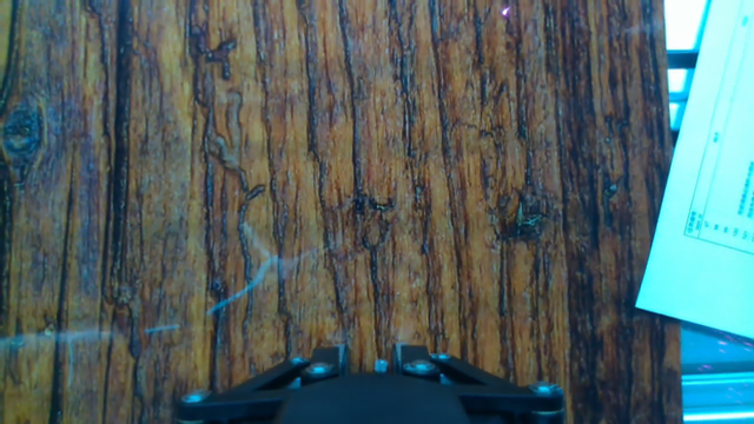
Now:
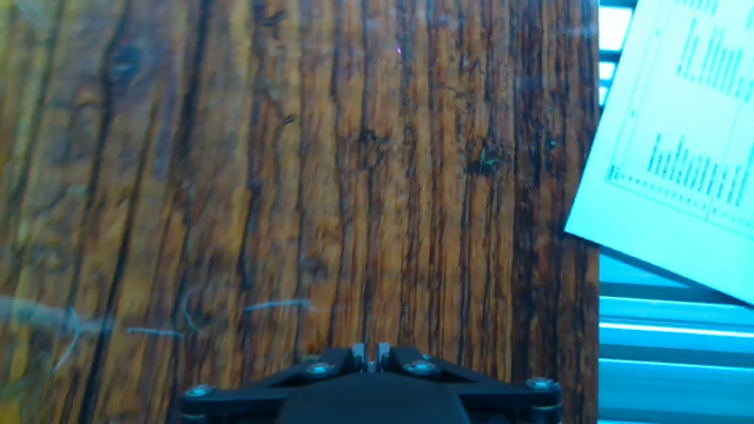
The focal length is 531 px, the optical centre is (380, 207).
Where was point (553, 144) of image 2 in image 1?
[613, 189]
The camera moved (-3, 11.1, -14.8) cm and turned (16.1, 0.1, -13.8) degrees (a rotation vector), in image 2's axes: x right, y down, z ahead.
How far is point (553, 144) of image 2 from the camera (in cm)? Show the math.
Match in image 1: (613, 189)
Lens distortion: small
With the camera's turn undone = (613, 189) rotated by (-16.1, -0.1, 13.8) degrees = (602, 399)
Parallax in y = 399 − 144 = 255 px
Pixels from centre = 399 − 207 = 192 px
Depth = (focal length × move down − pixels from centre × move ahead) ÷ parallax = (531 × 11.1 − 192 × (-14.8)) ÷ 255 = (5894.1 − (-2841.6)) ÷ 255 = 8735.7 ÷ 255 = 34.3 cm
